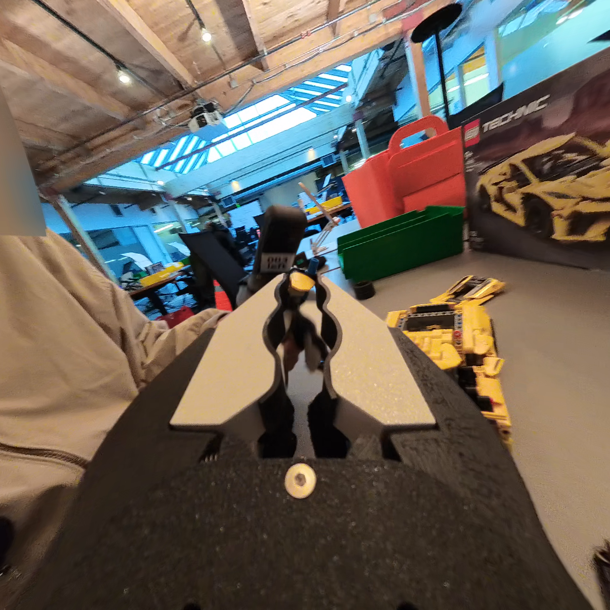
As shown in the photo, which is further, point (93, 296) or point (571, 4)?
point (571, 4)

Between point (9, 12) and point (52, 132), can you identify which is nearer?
point (9, 12)

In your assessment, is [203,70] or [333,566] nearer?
[333,566]

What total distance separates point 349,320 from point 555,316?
360mm

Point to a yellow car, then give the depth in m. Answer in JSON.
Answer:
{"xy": [541, 185], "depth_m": 0.394}

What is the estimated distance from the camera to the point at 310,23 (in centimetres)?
407.8

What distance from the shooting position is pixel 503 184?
458 mm

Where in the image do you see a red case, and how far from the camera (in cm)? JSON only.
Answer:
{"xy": [412, 175], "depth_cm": 73.2}

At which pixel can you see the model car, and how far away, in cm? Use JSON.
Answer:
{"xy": [455, 336], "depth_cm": 24.2}

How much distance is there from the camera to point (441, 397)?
69mm

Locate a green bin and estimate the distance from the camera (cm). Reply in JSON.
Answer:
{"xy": [403, 244], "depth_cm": 59.1}

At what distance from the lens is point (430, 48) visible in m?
4.57

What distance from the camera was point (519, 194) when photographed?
433 millimetres

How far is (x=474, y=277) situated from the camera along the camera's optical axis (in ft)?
1.40

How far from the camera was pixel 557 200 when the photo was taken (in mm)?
379

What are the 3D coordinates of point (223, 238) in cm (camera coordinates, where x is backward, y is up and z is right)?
(-405.4, 104.9, -128.6)

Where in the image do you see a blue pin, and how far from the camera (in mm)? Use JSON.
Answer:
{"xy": [313, 265], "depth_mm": 153}

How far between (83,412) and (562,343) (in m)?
0.52

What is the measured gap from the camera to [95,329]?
32.4cm

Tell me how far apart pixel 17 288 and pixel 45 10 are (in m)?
4.29

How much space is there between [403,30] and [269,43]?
7.222 feet

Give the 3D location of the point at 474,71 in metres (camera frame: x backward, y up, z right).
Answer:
(-4.964, 4.533, 3.294)

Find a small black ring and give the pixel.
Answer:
(364,289)
